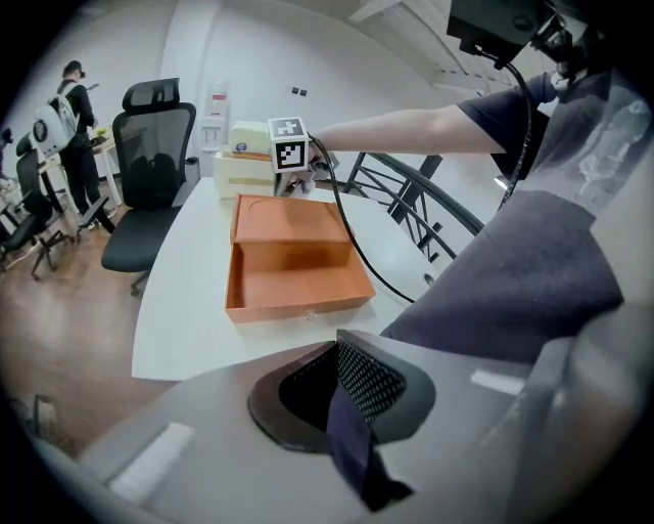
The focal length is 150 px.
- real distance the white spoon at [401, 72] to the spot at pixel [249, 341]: Not in frame.
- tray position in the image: [291, 279]
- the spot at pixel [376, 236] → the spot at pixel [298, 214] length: 13 inches.
